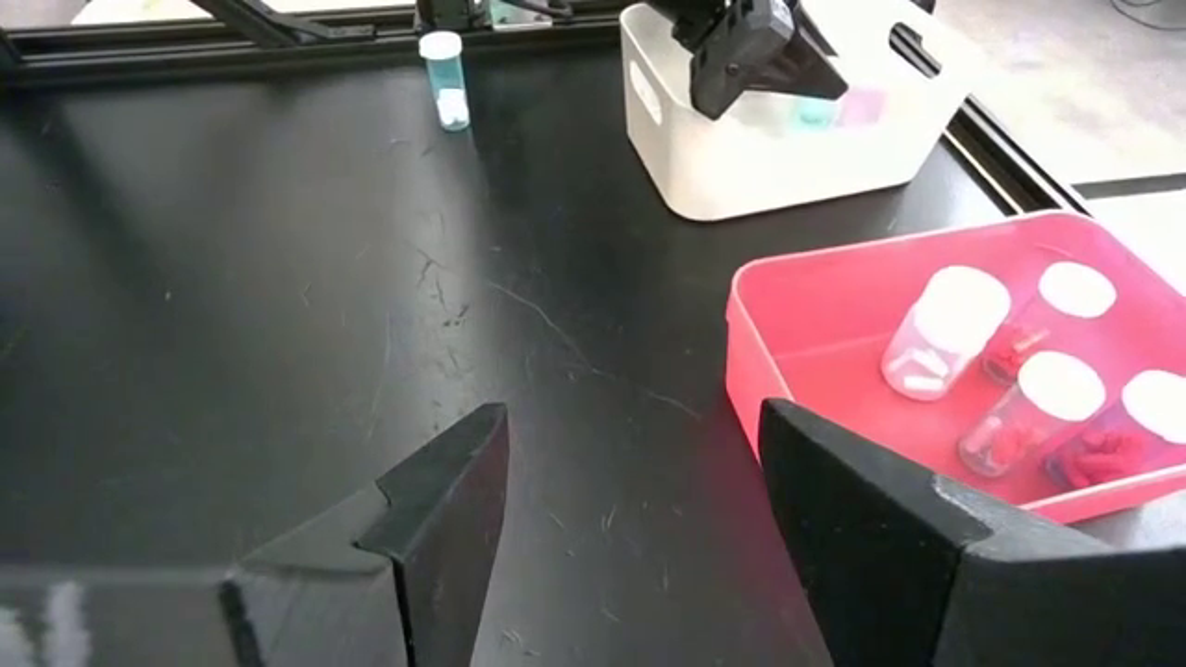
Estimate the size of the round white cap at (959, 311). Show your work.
Real size ≈ 3.7 cm
Edge pixels: (939, 349), (982, 271)
Size in pixels = √((982 − 939)² + (349 − 271)²) = 89 px
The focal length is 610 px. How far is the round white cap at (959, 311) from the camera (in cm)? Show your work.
Distance from the camera = focal length × real size / size in pixels = 610 × 3.7 / 89 = 25.4 cm
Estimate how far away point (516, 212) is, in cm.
38.6
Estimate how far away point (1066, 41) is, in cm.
226.0
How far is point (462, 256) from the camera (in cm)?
35.9
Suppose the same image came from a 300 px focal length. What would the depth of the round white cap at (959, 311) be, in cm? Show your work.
Distance from the camera = focal length × real size / size in pixels = 300 × 3.7 / 89 = 12.5 cm
